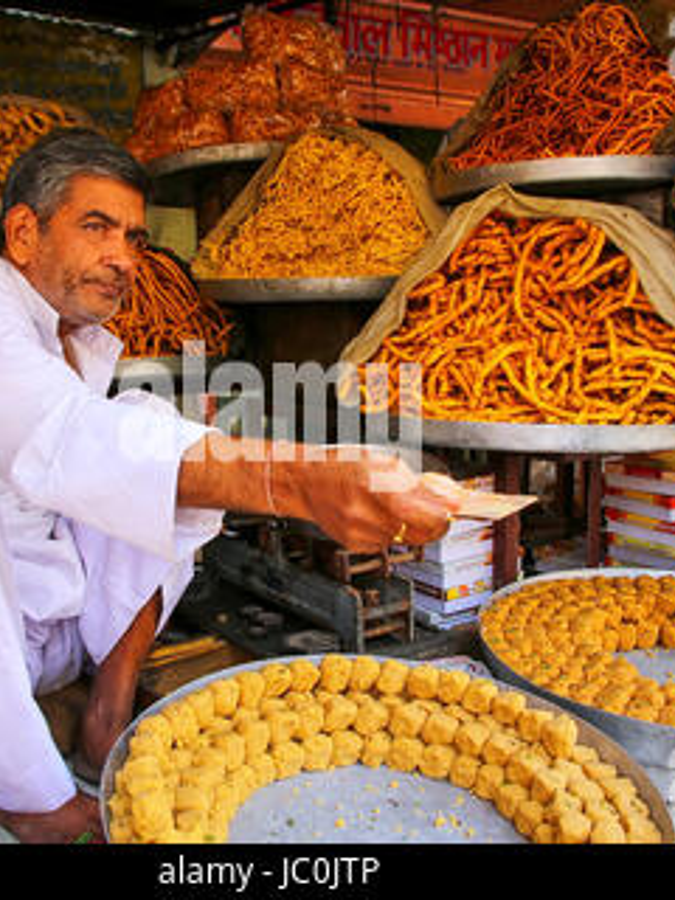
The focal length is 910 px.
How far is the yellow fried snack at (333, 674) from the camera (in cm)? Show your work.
Endpoints: (335, 654), (335, 694)
Actual span ≈ 7.5 cm
Span in the image = 694 - 654 = 40 px
Depth = focal length * actual span / span in the image = 910 * 7.5 / 40 = 170.6 cm
